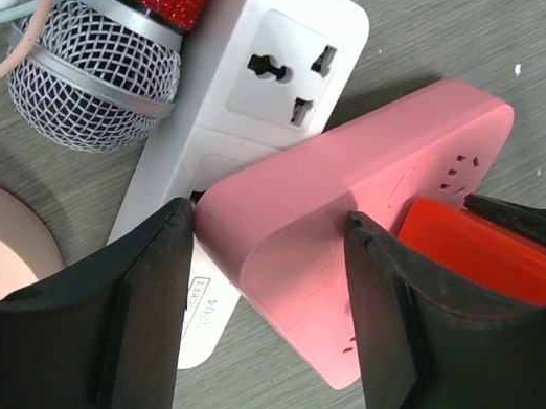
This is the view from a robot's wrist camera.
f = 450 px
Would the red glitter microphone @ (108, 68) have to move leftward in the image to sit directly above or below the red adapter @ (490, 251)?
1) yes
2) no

2) no

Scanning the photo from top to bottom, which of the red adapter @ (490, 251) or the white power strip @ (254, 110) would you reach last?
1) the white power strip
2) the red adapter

2) the red adapter

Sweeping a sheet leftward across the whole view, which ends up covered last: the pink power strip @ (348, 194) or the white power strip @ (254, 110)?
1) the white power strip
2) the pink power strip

1) the white power strip

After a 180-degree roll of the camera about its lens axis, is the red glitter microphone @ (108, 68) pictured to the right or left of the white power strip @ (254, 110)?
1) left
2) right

2) right

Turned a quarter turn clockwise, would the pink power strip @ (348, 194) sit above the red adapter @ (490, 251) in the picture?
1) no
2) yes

2) yes

